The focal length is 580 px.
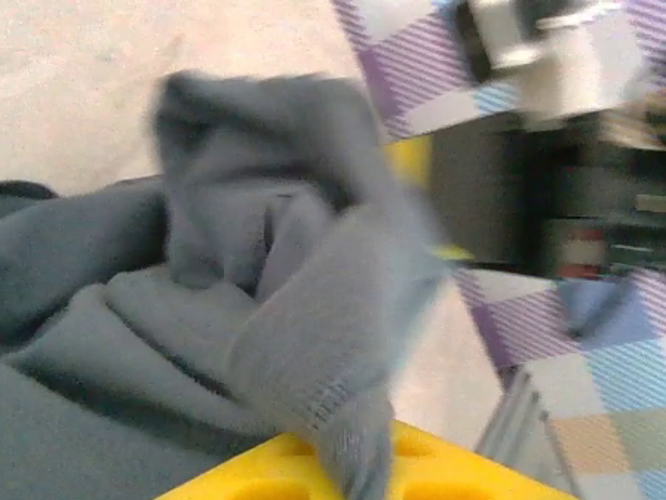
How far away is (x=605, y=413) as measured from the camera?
2.314 ft

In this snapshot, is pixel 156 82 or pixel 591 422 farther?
pixel 591 422

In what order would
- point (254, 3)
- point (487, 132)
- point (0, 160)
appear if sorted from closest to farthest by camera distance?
1. point (487, 132)
2. point (0, 160)
3. point (254, 3)

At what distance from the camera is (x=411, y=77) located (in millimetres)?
675

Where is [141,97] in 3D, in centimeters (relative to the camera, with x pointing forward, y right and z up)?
(38.8, -12.7, 10.2)

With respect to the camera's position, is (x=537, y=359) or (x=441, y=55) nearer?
(x=441, y=55)

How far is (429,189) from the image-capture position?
21.8 centimetres

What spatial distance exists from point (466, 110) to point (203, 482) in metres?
0.637

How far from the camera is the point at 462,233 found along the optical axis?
0.223 m

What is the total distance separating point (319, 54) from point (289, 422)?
0.531m

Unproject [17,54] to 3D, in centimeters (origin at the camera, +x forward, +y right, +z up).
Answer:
(33.0, -17.9, 11.1)

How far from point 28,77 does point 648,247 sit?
0.335 meters

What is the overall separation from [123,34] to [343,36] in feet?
0.921

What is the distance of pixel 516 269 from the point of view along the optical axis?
233 millimetres

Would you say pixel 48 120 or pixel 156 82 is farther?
pixel 156 82

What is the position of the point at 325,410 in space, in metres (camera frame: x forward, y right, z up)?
(0.079, -0.001, -0.022)

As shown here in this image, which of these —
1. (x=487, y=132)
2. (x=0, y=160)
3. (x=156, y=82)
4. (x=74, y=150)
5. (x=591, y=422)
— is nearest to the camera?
(x=487, y=132)

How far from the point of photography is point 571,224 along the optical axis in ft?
0.695

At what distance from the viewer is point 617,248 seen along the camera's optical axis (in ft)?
0.793

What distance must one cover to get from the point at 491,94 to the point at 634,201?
1.402 feet

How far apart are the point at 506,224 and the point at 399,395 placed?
323 mm

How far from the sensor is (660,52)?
1.773 ft

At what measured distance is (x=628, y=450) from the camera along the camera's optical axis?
27.93 inches
